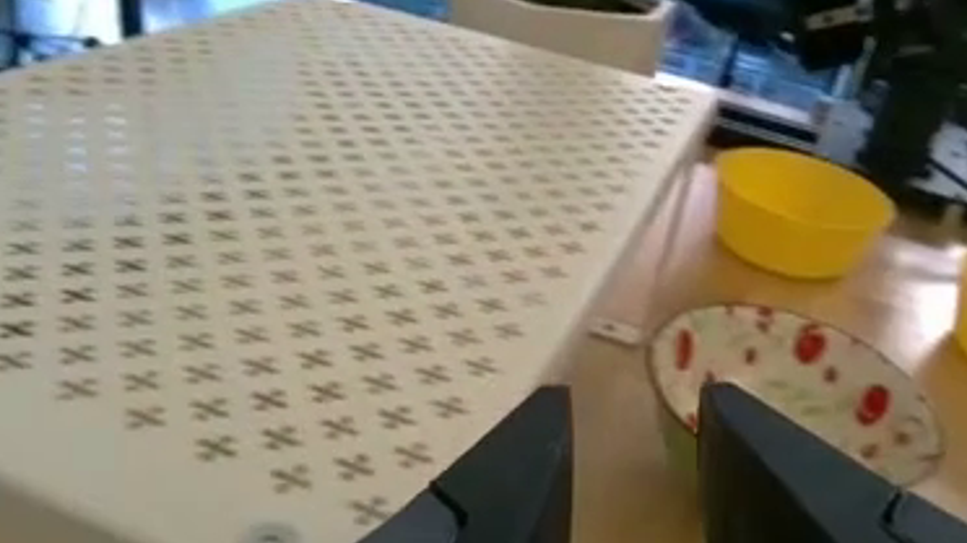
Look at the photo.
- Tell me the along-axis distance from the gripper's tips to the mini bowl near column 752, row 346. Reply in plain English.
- Roughly 264 mm ahead of the tips.
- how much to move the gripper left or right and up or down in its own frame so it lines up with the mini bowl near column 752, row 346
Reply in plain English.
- The sideways and vertical offset from the gripper's axis to the mini bowl near column 752, row 346 is 89 mm right and 108 mm down.
